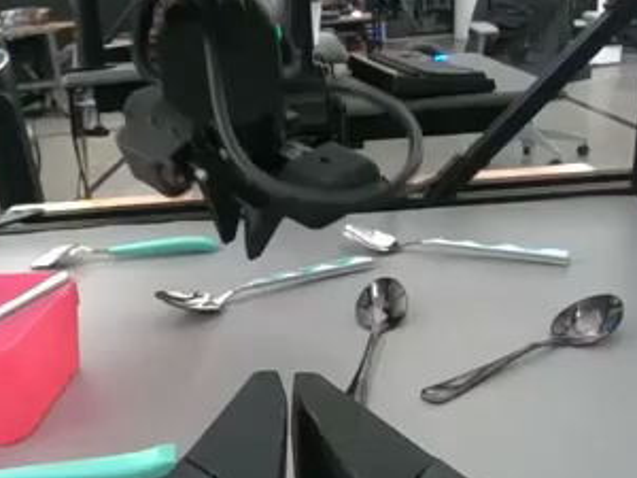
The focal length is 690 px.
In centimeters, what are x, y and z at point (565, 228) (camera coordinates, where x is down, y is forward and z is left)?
(-0.9, 69.9, -23.4)

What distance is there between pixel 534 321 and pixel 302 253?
23.0 centimetres

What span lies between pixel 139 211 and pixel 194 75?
50.0 centimetres

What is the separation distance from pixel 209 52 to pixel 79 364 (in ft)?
0.89

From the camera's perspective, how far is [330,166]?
15.72 inches

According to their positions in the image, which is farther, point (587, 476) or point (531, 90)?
point (531, 90)

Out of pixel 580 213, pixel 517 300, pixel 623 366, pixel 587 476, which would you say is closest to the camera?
pixel 587 476

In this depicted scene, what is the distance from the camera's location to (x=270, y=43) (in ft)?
1.08

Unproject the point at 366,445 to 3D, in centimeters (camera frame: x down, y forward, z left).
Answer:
(2.3, 7.8, -0.5)

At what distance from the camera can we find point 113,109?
115.1 cm

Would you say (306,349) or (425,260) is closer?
(306,349)

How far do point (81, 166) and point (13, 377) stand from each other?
2.989 ft

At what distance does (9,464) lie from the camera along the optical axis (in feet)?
1.23

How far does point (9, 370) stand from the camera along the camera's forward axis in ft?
1.22

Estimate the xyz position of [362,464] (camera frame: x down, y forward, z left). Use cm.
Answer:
(2.4, 7.3, -0.4)

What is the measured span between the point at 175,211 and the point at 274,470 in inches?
29.78

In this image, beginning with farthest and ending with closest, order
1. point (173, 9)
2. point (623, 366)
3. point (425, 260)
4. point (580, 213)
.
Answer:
point (580, 213), point (425, 260), point (623, 366), point (173, 9)

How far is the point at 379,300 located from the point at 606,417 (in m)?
0.18

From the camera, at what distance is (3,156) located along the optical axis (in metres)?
1.90

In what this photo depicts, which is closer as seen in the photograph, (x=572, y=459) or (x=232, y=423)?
(x=232, y=423)

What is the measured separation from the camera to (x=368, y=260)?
0.63 m

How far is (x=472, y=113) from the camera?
3.648 feet

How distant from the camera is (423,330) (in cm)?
51.3
